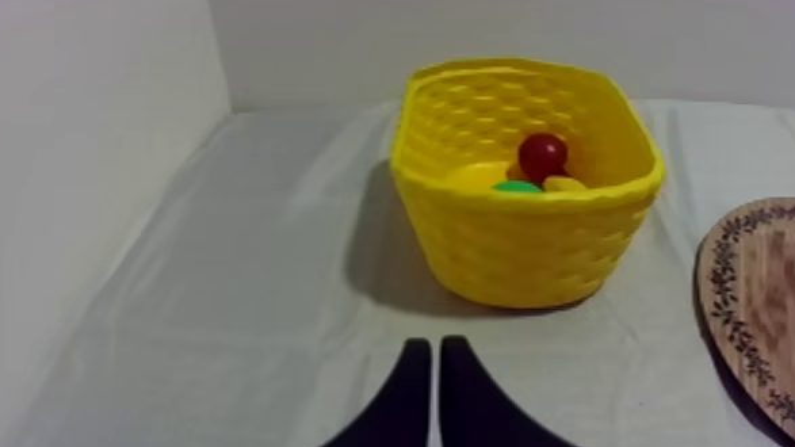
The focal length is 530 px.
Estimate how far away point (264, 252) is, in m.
0.458
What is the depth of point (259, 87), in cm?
69.9
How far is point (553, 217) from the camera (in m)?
0.298
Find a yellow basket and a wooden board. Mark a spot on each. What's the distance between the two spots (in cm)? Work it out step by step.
Yellow basket: at (522, 248), depth: about 31.7 cm
Wooden board: at (787, 258), depth: about 37.1 cm
Gap across the image: about 25.4 cm
Depth gap = 37.1 - 31.7 = 5.4 cm
Total distance = sqrt(gap across the image^2 + depth gap^2) = sqrt(25.4^2 + 5.4^2) = 26.0 cm
